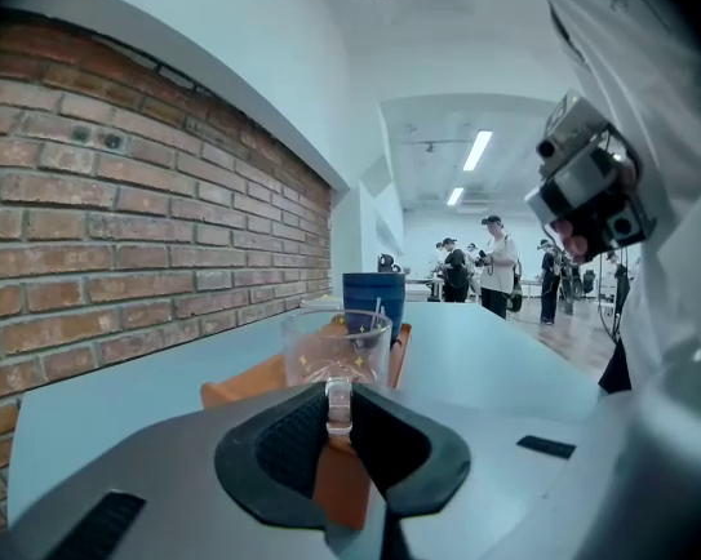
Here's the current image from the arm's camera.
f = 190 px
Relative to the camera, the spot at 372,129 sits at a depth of 103.8 cm.
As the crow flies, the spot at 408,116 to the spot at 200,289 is 310.4 cm.
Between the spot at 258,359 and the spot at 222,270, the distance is 28.4 cm.
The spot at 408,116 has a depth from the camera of 220.4 cm.
